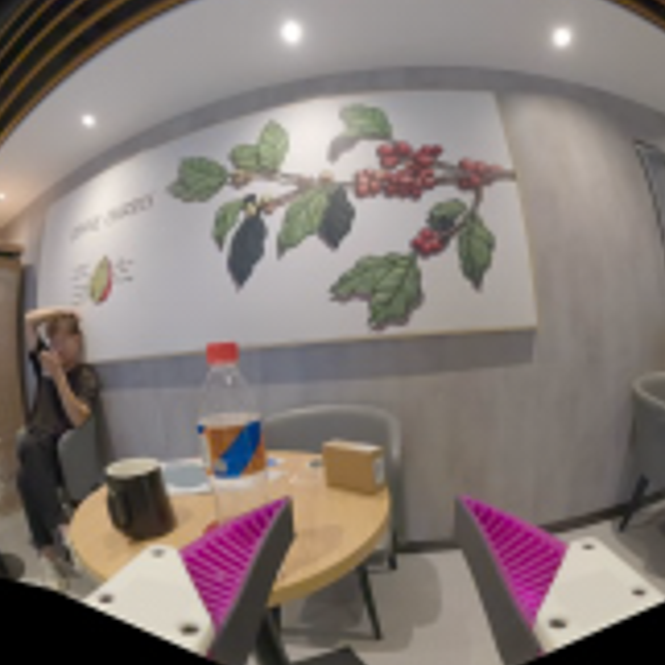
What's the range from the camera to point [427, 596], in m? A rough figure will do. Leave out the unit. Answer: 1.12
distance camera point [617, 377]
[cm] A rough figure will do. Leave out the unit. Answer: 135
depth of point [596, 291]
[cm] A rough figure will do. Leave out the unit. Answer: 137
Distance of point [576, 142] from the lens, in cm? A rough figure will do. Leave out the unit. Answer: 136
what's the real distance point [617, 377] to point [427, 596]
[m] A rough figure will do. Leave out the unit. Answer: 1.36
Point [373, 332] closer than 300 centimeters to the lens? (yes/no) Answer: Yes.
